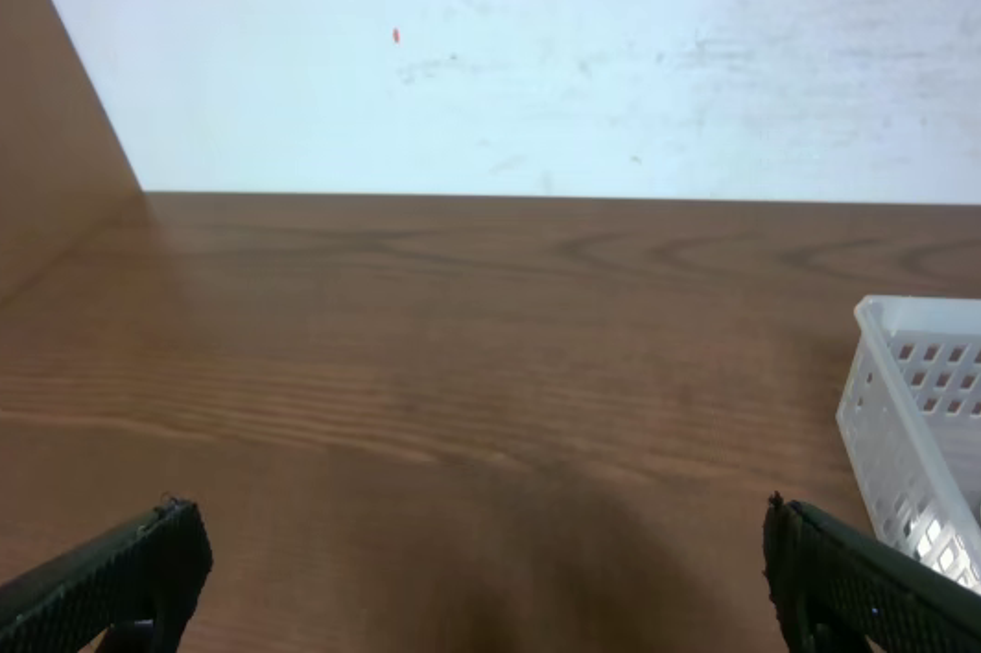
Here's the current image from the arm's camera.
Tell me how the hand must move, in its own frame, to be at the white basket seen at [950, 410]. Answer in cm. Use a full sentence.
Using the gripper's own axes, the move from the fingertips to the white basket seen at [950, 410] is 29.2 centimeters to the right, 13.8 centimeters down and 23.5 centimeters forward.
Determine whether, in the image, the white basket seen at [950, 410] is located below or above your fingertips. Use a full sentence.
In the image, the white basket seen at [950, 410] is above the fingertips.
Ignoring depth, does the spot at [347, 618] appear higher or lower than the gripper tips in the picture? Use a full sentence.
The spot at [347, 618] is lower in the picture.
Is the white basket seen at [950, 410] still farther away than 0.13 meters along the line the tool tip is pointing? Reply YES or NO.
YES
